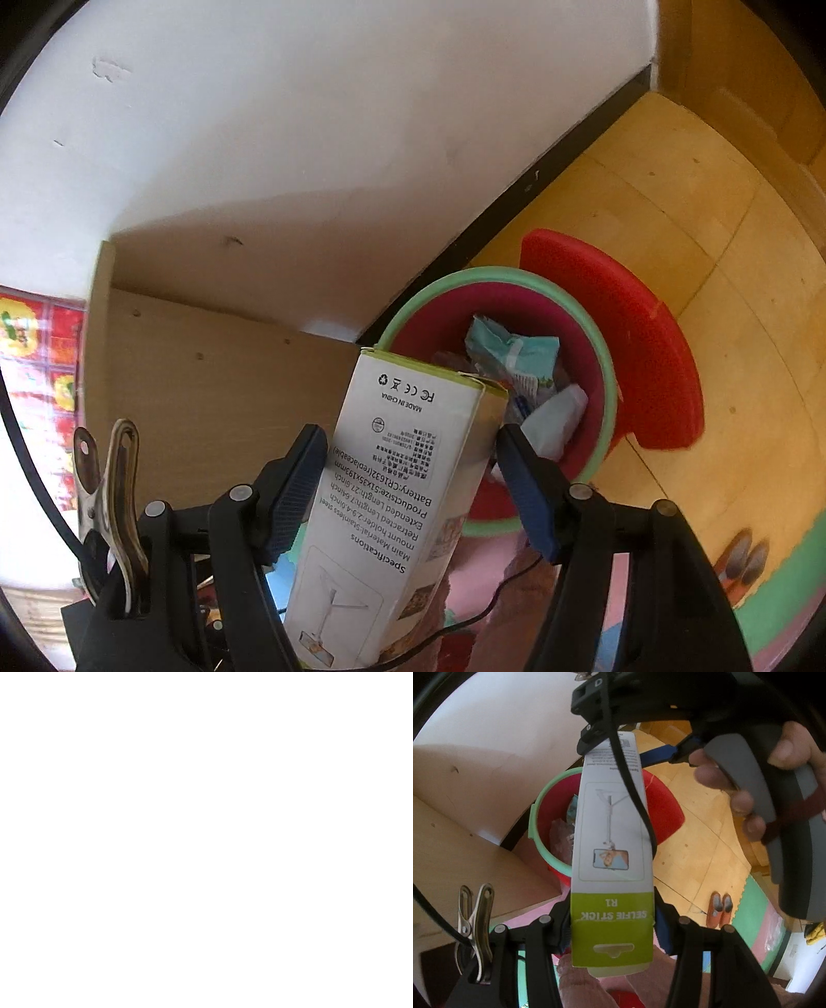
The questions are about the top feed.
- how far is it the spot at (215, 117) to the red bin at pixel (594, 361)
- About 48.2 centimeters, straight-line.
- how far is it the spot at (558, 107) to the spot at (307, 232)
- About 62.0 centimeters, straight-line.
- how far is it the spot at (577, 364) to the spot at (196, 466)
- About 39.8 centimeters, straight-line.
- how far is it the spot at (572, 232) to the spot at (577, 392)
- About 56.9 centimeters, straight-line.
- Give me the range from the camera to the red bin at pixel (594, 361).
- About 26.2 centimeters.
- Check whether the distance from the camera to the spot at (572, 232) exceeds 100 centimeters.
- no
